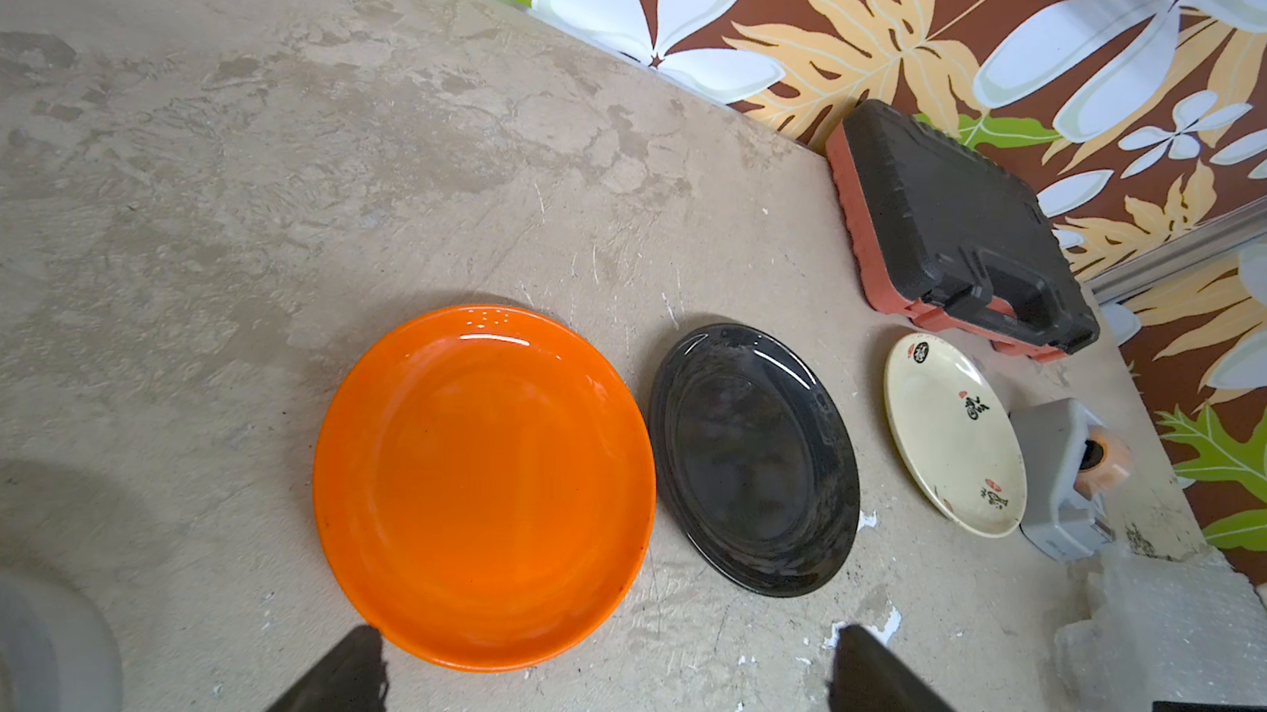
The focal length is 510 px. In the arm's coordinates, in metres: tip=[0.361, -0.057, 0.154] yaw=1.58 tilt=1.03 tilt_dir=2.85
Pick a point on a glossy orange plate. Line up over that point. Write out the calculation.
Glossy orange plate: at (483, 463)
Where the gripper would land: (467, 659)
Offset right in the picture ≈ 0.001 m
Offset up in the picture ≈ 0.075 m
Picture right, in the arm's axes = (cos(yaw), sin(yaw)) = (cos(1.58), sin(1.58)) = (-0.009, 1.000)
Picture up, in the arm's axes = (-sin(yaw), cos(yaw)) = (-1.000, -0.009)
Move = offset right × picture right + offset up × picture up = 0.001 × (-0.009, 1.000) + 0.075 × (-1.000, -0.009) = (-0.075, 0.000) m
Target = tip + move = (0.361, -0.057) + (-0.075, 0.000) = (0.286, -0.057) m
Distance to move = √((-0.075)² + 0.000²) = 0.075 m
Lined up to begin with (within 0.02 m)? 0.075 ≥ 0.02, so no
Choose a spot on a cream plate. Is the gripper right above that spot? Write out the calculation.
Cream plate: at (958, 447)
Where the gripper would land: (467, 659)
Offset right in the picture ≈ 0.380 m
Offset up in the picture ≈ 0.142 m
Picture right, in the arm's axes = (cos(yaw), sin(yaw)) = (cos(1.58), sin(1.58)) = (-0.009, 1.000)
Picture up, in the arm's axes = (-sin(yaw), cos(yaw)) = (-1.000, -0.009)
Move = offset right × picture right + offset up × picture up = 0.380 × (-0.009, 1.000) + 0.142 × (-1.000, -0.009) = (-0.145, 0.379) m
Target = tip + move = (0.361, -0.057) + (-0.145, 0.379) = (0.216, 0.322) m
Distance to move = √((-0.145)² + 0.379²) = 0.406 m
Lined up (within 0.02 m)? 0.406 ≥ 0.02, so no
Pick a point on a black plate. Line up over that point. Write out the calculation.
Black plate: at (746, 428)
Where the gripper would land: (467, 659)
Offset right in the picture ≈ 0.151 m
Offset up in the picture ≈ 0.114 m
Picture right, in the arm's axes = (cos(yaw), sin(yaw)) = (cos(1.58), sin(1.58)) = (-0.009, 1.000)
Picture up, in the arm's axes = (-sin(yaw), cos(yaw)) = (-1.000, -0.009)
Move = offset right × picture right + offset up × picture up = 0.151 × (-0.009, 1.000) + 0.114 × (-1.000, -0.009) = (-0.115, 0.150) m
Target = tip + move = (0.361, -0.057) + (-0.115, 0.150) = (0.246, 0.093) m
Distance to move = √((-0.115)² + 0.150²) = 0.189 m
Lined up to begin with (within 0.02 m)? 0.189 ≥ 0.02, so no
